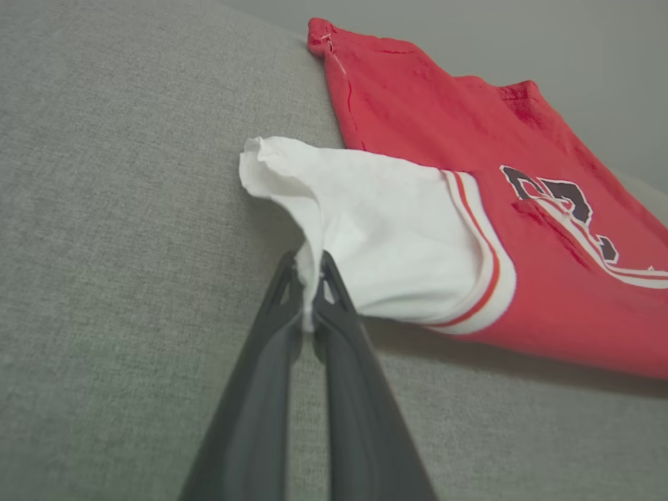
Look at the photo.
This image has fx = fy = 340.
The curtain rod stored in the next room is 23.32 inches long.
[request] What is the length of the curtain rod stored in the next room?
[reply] The curtain rod is 23.32 inches long.
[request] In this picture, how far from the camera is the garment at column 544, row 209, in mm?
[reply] ~247mm
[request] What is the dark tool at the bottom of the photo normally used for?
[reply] Grasping and holding objects
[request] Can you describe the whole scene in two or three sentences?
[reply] A red garment with a white section and a black-and-white marking lies on a grey, fabric-like surface. A dark gripper reaches in from the bottom of the photo and pinches the edge of the white fabric.
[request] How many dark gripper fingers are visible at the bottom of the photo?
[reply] Two fingers
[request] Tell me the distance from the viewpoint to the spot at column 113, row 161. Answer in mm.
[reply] ~142mm
